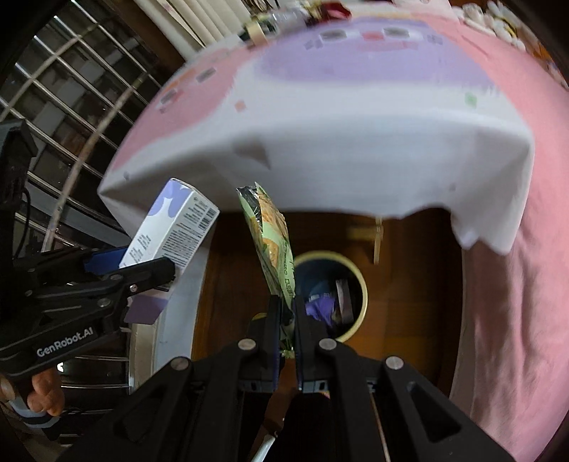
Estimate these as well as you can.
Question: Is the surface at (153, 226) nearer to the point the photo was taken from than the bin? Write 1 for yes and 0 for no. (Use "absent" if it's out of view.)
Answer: 1

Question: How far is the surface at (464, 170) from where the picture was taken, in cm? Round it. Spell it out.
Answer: fourteen centimetres

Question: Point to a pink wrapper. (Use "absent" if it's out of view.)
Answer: absent

